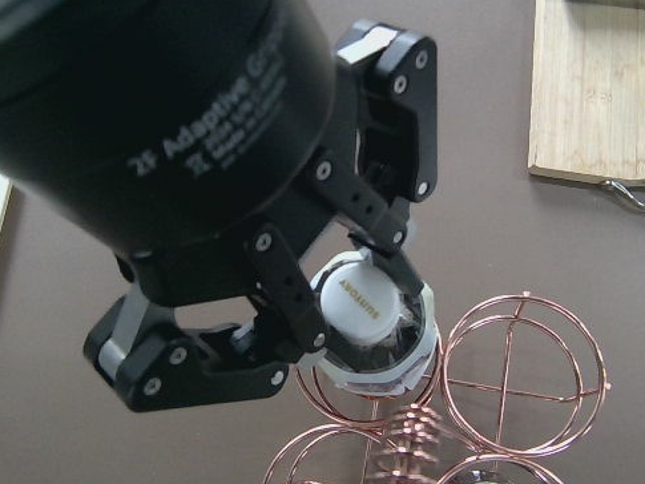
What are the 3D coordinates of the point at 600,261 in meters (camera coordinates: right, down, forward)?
(0.222, 0.015, 0.487)

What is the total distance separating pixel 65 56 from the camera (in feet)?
0.341

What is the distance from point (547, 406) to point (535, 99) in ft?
0.817

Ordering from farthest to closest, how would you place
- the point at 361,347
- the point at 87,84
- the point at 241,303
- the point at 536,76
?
the point at 536,76
the point at 241,303
the point at 361,347
the point at 87,84

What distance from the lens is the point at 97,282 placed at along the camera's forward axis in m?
0.477

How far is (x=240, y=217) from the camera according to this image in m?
0.145

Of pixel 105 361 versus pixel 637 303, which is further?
pixel 637 303

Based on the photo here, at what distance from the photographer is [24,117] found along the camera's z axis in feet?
0.361

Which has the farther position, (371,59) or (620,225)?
(620,225)

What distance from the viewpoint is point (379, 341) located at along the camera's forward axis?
0.917ft

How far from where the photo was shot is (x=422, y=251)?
0.487 meters

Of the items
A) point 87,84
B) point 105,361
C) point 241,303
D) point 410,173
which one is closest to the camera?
point 87,84

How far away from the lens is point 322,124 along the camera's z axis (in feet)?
0.497

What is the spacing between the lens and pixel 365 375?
29.3 cm

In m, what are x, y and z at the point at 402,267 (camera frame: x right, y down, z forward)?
(0.034, 0.011, 0.261)

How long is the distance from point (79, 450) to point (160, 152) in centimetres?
38.8

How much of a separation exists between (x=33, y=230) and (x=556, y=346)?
0.414 meters

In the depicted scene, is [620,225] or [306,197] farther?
[620,225]

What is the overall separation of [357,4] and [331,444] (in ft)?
1.223

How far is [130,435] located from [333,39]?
361 mm

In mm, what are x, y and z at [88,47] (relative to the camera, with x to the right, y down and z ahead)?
(-39, -32, 104)

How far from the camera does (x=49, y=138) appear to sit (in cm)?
11.4

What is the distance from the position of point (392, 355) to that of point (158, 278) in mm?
155
